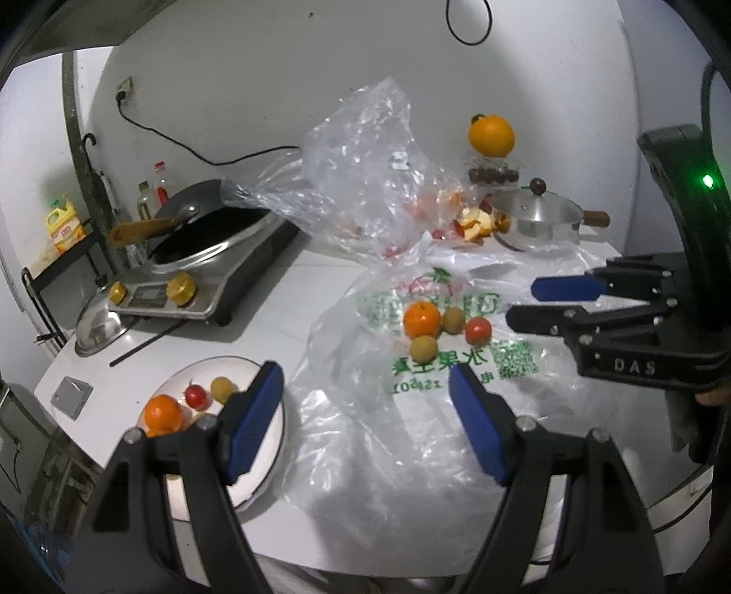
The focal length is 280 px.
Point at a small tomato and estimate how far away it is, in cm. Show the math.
Position in the image: (478, 330)
Endpoints: (476, 347), (479, 316)
Size in pixels = sqrt((479 - 476)**2 + (347 - 316)**2) = 31 px
Actual size ~ 3.0 cm
Depth = focal length * actual size / size in pixels = 280 * 3.0 / 31 = 27.1 cm
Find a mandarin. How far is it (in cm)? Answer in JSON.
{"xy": [421, 319], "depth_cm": 27.0}
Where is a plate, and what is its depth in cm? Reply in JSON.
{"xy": [256, 485], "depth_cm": 15.4}
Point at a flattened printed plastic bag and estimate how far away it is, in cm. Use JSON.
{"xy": [411, 425], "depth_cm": 20.8}
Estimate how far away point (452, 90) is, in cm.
49.4
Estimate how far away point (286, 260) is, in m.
0.503
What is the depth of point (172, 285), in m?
0.293
